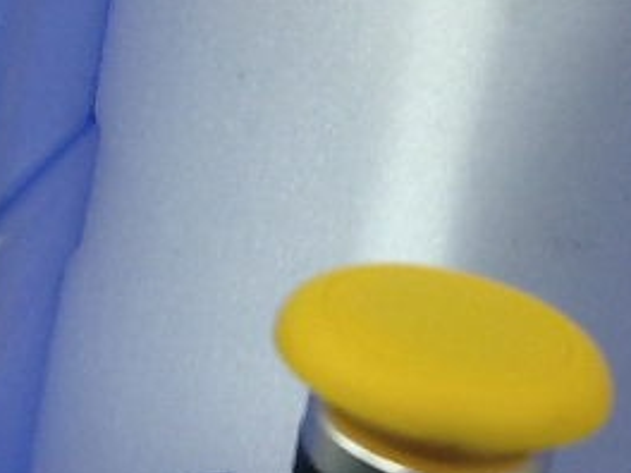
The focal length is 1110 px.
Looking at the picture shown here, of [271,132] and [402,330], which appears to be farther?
[271,132]

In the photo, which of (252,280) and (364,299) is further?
(252,280)

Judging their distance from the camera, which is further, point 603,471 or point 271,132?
point 603,471

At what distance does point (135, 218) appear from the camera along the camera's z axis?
276 mm

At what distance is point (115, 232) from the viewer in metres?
0.277

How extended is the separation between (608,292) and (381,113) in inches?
2.95

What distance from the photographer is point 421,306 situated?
143mm

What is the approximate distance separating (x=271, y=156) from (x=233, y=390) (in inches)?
2.42

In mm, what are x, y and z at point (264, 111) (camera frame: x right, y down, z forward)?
(-13, -31, 273)

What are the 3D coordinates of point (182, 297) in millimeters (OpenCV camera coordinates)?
(-34, 15, 282)

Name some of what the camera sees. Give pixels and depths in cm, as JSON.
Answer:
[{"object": "yellow button", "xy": [445, 371], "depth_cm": 13.1}]

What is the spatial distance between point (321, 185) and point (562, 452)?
96 mm

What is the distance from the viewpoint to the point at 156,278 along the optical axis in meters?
0.280

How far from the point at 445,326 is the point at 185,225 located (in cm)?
14.7

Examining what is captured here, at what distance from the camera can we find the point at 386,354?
0.132 meters

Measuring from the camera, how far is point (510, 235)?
0.933 feet

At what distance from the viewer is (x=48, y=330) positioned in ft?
0.896

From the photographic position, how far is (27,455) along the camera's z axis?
0.918ft
